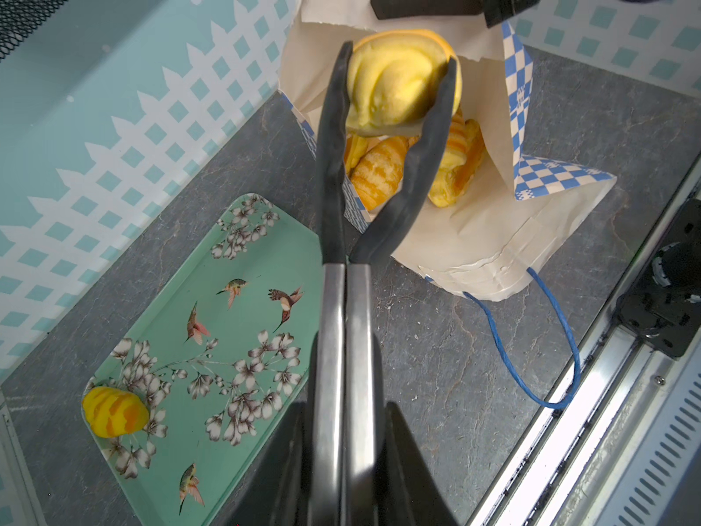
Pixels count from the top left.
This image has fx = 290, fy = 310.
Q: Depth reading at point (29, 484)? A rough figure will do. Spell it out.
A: Four hundred seventy-three millimetres
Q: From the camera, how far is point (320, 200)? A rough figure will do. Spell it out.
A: One hundred six millimetres
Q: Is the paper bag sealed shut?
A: No, the bag is open.
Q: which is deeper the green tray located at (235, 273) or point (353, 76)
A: The green tray located at (235, 273)
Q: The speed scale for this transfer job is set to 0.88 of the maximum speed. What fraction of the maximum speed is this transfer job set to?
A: 0.88 of maximum speed
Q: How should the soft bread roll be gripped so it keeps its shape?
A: Gently, without squeezing hard
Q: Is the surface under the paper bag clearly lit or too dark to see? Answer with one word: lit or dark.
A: Lit
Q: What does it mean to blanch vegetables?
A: Boil briefly, then cool in ice water
